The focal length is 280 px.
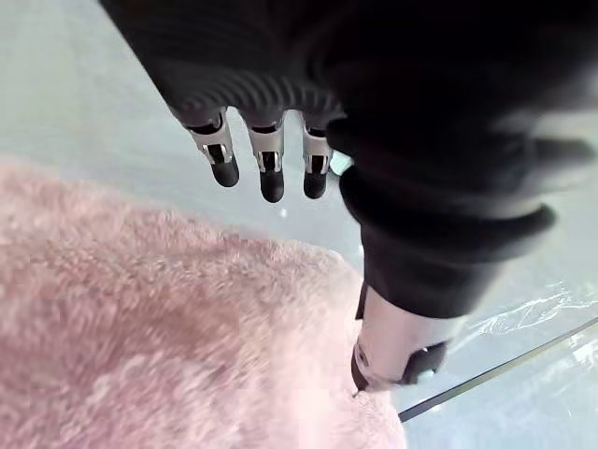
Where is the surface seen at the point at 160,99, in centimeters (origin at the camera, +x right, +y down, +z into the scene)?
(-12.4, -11.3, 23.6)

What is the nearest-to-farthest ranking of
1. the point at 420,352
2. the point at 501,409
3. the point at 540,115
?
the point at 540,115
the point at 420,352
the point at 501,409

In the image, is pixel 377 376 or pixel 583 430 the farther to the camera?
pixel 583 430

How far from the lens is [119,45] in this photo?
0.808 ft

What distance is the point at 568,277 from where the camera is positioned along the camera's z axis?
0.334 meters

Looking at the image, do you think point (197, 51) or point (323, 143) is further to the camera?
point (323, 143)

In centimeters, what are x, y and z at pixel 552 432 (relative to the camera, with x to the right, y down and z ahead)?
(20.8, 16.9, 23.6)

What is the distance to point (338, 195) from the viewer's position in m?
0.264

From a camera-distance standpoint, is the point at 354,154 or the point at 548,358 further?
the point at 548,358

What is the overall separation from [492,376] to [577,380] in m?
0.124

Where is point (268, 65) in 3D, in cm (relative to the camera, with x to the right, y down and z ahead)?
(-0.9, -3.7, 6.2)

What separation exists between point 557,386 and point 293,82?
357 millimetres

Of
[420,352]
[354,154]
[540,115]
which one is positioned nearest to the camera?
[540,115]

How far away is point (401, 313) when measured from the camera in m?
0.074

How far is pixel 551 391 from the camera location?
25.7cm

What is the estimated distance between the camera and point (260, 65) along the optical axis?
63 millimetres

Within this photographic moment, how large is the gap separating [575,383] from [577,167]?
35.8cm

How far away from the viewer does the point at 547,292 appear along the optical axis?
312 millimetres

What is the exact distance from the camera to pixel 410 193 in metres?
0.055

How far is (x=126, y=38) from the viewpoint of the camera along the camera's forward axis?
0.218 ft

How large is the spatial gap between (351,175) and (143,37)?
0.182ft

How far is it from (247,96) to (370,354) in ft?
0.289

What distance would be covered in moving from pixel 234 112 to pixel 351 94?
23.1cm
